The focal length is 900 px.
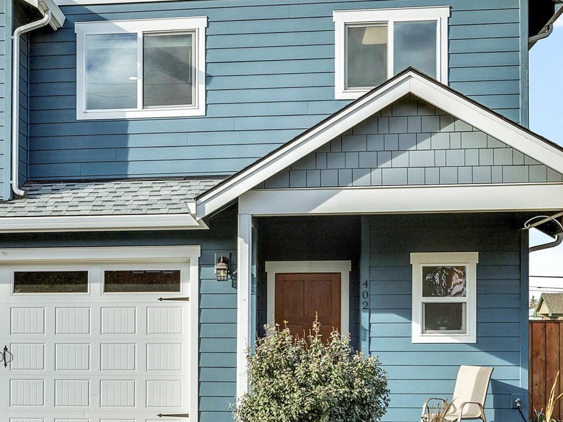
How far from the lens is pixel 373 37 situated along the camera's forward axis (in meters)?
11.1

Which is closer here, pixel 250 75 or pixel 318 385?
pixel 318 385

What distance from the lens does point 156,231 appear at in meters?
10.3

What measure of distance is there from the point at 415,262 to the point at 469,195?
204 centimetres

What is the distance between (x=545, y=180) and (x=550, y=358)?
5.13 metres

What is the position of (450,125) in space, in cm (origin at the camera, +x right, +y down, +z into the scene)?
(165, -85, 905)

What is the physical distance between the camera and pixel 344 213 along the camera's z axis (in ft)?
30.0

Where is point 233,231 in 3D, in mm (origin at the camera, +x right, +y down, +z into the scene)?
(-552, 227, 10312)

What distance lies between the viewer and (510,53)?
1097cm

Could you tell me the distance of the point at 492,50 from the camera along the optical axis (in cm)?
1097

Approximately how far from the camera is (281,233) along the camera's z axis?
11.7 m

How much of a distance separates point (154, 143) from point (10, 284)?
2419 mm

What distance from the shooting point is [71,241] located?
407 inches

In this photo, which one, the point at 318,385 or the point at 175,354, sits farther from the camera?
the point at 175,354

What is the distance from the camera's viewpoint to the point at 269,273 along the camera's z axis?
465 inches

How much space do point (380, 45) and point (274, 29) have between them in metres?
1.30

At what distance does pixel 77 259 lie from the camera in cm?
1039

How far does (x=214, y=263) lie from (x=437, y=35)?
12.6 feet

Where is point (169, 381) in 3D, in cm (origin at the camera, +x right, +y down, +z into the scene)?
(-130, 197, 1041)

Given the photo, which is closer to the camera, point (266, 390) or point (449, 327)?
point (266, 390)

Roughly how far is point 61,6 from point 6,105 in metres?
1.61
